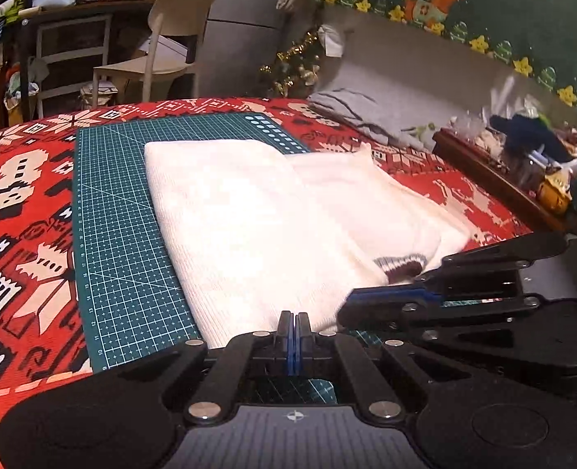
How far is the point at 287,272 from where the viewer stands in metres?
0.19

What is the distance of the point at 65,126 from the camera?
0.34 m

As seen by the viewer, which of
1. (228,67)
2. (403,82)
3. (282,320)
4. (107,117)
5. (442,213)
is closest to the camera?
(282,320)

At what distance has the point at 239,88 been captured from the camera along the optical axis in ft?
5.51

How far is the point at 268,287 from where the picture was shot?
7.05 inches

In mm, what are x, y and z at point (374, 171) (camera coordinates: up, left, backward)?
(77, -104, -357)

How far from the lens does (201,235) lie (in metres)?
0.19

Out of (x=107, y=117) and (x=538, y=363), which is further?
(x=107, y=117)

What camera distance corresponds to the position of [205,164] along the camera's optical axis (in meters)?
0.24

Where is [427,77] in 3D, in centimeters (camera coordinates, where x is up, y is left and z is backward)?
(68.3, -58.9, -109.0)

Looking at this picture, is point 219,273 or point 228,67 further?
point 228,67

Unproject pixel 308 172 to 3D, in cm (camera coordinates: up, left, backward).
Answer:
(6.5, -2.1, -31.7)

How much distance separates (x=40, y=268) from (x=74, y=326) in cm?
6.2

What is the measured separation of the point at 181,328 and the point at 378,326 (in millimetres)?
112

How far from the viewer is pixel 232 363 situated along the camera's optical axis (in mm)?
82

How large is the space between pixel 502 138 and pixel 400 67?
25.00 inches

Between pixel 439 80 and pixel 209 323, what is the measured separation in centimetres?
131.9

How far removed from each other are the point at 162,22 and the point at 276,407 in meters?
1.14

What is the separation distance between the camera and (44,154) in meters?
0.27

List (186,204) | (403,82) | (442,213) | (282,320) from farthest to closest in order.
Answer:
(403,82) > (442,213) > (186,204) > (282,320)

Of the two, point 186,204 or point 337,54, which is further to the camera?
point 337,54

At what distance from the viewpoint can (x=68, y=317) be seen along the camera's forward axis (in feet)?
0.48

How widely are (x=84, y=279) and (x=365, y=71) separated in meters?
1.52
